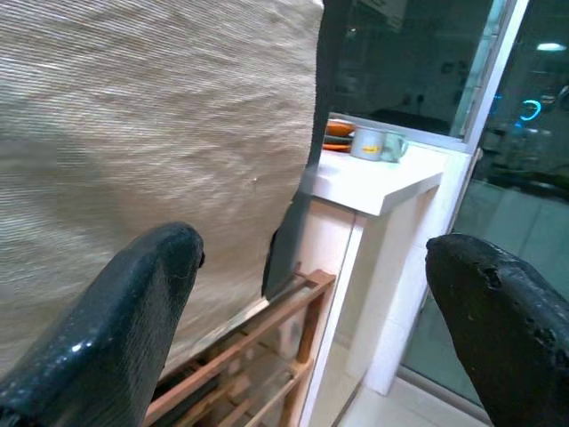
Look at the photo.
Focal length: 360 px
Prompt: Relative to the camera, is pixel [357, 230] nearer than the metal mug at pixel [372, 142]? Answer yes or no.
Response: yes

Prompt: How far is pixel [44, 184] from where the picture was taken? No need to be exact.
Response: 185 mm

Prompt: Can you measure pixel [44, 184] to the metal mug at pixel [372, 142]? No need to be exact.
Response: 795 mm

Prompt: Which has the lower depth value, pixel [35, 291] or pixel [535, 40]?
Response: pixel [35, 291]

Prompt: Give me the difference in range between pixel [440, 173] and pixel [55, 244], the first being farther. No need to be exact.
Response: 713 mm

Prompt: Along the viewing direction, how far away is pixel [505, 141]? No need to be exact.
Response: 981 mm

